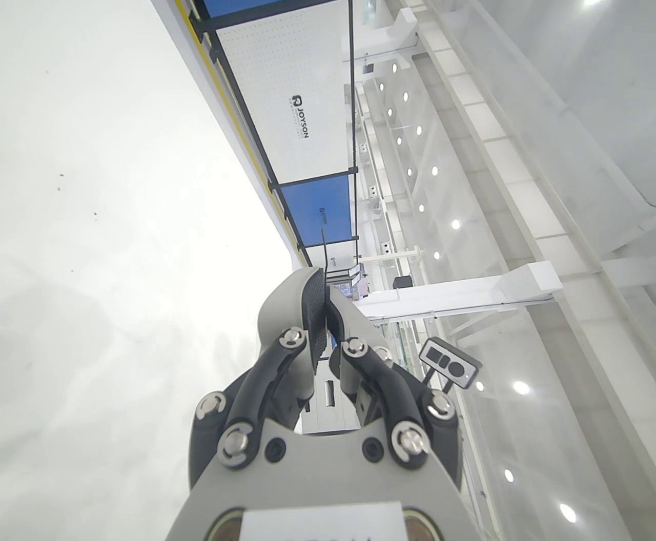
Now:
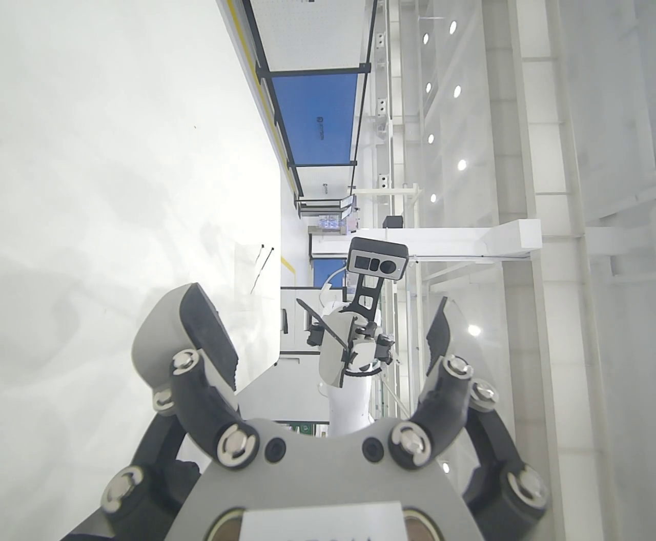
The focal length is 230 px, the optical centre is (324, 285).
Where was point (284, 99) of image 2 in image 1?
[291, 200]
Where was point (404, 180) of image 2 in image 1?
[404, 244]
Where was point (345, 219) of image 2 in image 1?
[356, 285]
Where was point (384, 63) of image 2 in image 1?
[369, 161]
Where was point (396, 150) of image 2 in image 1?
[393, 221]
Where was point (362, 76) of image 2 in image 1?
[351, 175]
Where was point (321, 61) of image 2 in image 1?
[317, 170]
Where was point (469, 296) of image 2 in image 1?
[504, 349]
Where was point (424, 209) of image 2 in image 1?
[430, 266]
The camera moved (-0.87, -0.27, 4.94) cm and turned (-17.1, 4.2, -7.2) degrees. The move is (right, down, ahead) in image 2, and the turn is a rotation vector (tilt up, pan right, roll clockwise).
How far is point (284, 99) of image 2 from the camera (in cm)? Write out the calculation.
Same point in image 1: (291, 200)
Lens distortion: small
Without the rotation = (291, 200) rotated by (17.1, -4.2, 7.2) degrees = (284, 102)
Parallax in y = 102 − 99 = 3 px, too small to triangulate
Depth by eye ≈ 225.9 cm
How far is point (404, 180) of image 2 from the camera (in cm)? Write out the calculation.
Same point in image 1: (404, 244)
Lens distortion: small
Without the rotation = (404, 244) rotated by (17.1, -4.2, 7.2) degrees = (402, 180)
Parallax in x = 402 − 404 = -2 px, too small to triangulate
Depth by eye ≈ 460.2 cm
